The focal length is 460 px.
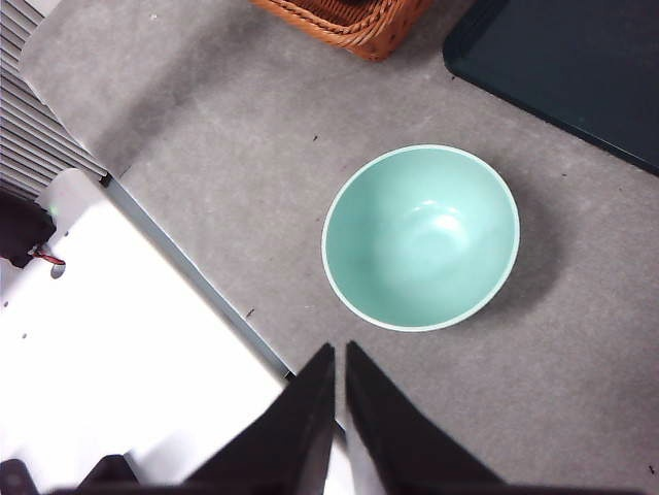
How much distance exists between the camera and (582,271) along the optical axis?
29.1cm

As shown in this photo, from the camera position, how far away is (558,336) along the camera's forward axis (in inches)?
11.20

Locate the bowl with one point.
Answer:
[421,235]

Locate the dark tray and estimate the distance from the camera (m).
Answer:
(577, 67), 0.332 m

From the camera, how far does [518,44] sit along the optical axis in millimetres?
356

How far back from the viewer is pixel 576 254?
29.6cm

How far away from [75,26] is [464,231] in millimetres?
580

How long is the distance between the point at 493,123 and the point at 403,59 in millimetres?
103

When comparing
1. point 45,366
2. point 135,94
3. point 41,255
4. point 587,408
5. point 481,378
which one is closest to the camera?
point 587,408

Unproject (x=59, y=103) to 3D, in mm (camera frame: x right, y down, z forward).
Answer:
(-333, -170, 557)

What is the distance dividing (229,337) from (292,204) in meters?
0.119

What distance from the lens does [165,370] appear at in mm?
379

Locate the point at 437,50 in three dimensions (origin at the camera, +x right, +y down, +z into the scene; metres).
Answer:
(0.082, -0.162, 0.385)

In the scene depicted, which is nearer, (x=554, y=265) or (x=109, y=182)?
(x=554, y=265)

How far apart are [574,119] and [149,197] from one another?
369mm

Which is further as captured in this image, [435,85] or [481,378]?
[435,85]

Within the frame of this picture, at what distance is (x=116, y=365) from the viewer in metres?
0.399

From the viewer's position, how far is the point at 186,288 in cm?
40.0

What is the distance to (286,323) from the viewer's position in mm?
353
